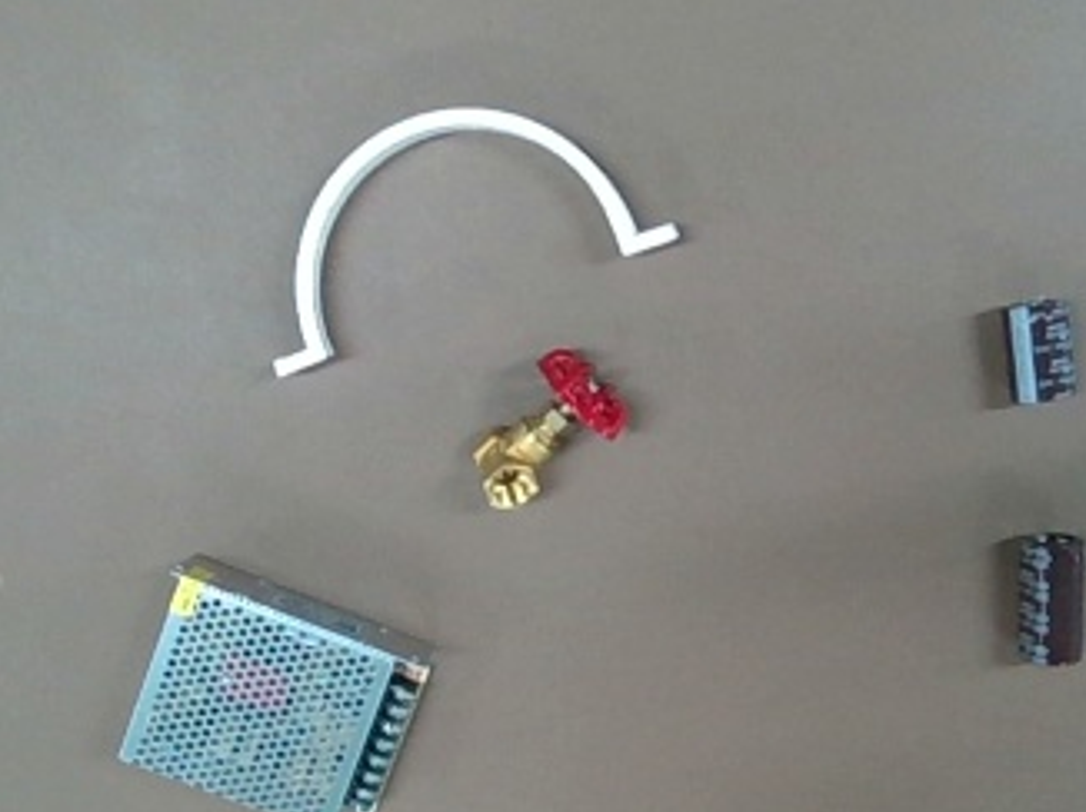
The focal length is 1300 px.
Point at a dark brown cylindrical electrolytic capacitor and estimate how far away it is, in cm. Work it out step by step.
Location: (1054, 557)
Endpoints: (1049, 664), (1053, 534)
Span in the image = √((1053 - 1049)² + (664 - 534)²) = 130 px
True span ≈ 6.4 cm
Depth = focal length × true span / span in the image = 1300 × 6.4 / 130 = 64.0 cm
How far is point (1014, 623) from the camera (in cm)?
65.6
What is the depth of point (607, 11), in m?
0.604
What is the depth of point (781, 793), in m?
0.669
